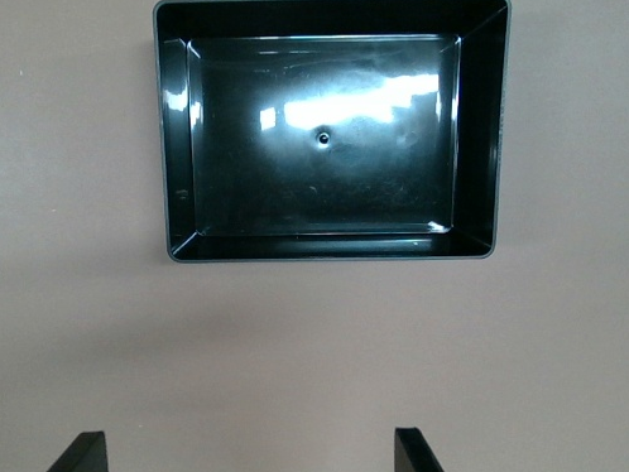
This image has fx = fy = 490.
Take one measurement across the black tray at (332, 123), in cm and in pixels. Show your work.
True span ≈ 33.1 cm
Edge pixels: (161, 131), (498, 125)
Span in the image = √((498 - 161)² + (131 - 125)²) = 337 px
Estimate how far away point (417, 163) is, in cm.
55.6
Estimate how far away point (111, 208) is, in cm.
57.3
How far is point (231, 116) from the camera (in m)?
0.550
